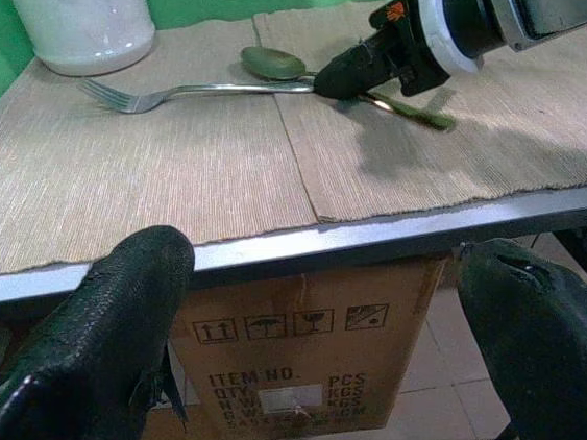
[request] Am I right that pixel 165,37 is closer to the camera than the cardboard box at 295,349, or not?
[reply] Yep.
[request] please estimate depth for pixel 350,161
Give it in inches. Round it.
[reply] Roughly 11in.
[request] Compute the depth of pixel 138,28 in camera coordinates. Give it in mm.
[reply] Roughly 396mm.
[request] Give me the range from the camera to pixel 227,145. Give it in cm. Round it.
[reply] Roughly 30cm.
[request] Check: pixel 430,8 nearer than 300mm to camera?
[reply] Yep.
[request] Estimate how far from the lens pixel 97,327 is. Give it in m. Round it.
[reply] Roughly 0.06m.
